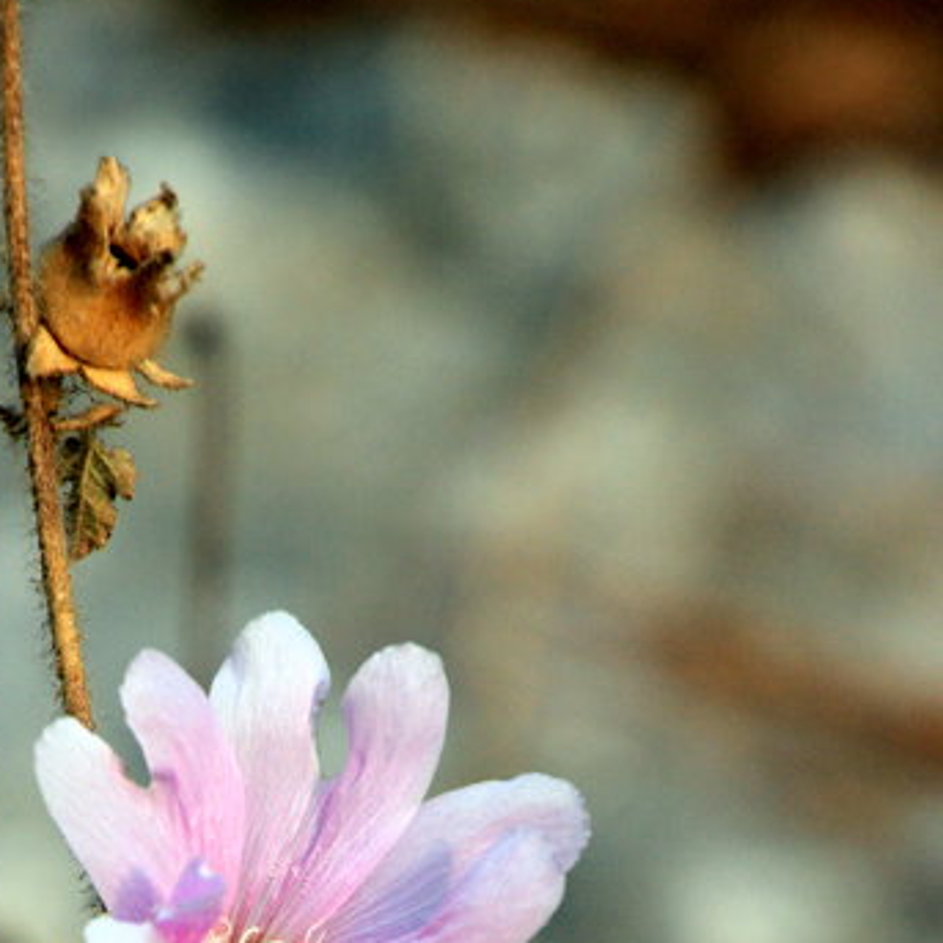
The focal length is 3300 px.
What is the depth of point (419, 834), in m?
0.334
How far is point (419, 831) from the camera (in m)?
0.334
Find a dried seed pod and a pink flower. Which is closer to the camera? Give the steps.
Dried seed pod: at (111, 290), depth ≈ 31.2 cm
Pink flower: at (312, 861), depth ≈ 34.5 cm
Depths: 31.2 < 34.5
Closer: dried seed pod
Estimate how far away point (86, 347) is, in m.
0.314
